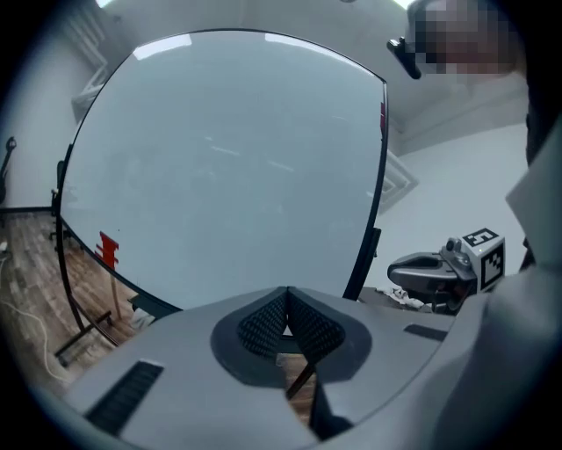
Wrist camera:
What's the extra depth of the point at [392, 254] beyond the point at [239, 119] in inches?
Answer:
44.9 inches.
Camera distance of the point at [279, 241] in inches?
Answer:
10.0 inches.
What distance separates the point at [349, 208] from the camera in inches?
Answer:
10.6 inches.
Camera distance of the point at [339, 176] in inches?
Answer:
10.3 inches.
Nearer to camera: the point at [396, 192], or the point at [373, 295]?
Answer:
The point at [373, 295].
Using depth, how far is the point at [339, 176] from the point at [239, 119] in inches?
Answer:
9.7 inches.
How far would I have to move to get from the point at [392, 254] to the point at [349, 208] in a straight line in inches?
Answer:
67.7 inches.
